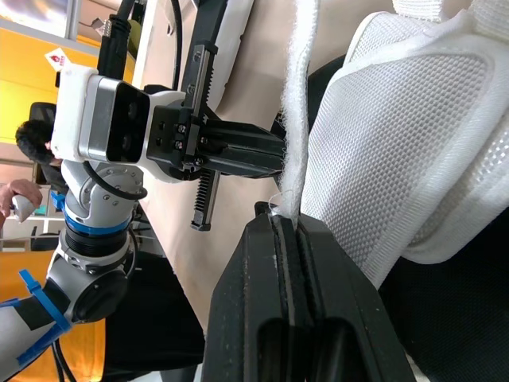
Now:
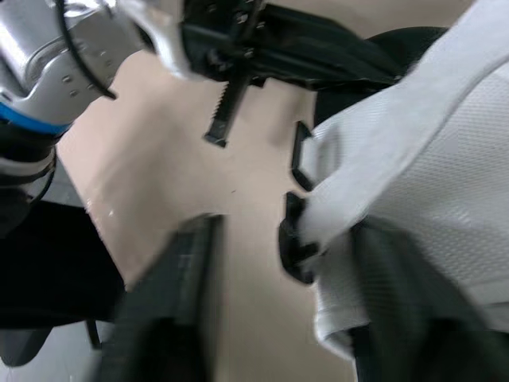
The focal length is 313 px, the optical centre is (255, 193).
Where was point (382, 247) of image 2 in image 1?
on the gripper
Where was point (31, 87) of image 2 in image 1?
[88, 208]
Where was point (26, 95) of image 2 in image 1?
[89, 215]
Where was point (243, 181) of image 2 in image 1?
hidden
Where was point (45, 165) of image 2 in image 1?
[122, 250]
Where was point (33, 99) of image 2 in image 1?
[92, 217]
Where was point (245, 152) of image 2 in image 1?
[247, 214]
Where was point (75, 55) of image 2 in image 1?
[103, 181]
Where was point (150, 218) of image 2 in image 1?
[201, 276]
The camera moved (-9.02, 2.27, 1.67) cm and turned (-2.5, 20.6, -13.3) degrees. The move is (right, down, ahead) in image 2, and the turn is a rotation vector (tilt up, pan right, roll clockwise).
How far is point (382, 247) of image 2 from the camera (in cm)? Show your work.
Same point in image 1: it moves with the camera, so can't triangulate
Depth by eye: about 7.5 cm
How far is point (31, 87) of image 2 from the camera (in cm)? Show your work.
Same point in image 1: (88, 208)
Lens distortion: small
Without the rotation = (88, 208) rotated by (2.5, -20.6, 13.3) degrees = (-97, 129)
Parallax in x = -97 - 31 = -128 px
Pixels from centre = -97 - 255 = -352 px
Depth = (focal length * move right - pixels from centre * move ahead) / parallax = (313 * (-9.02) - (-352) * 1.67) / (-128) = (-2823.26 - (-587.84)) / (-128) = -2235.42 / (-128) = 17.5 cm
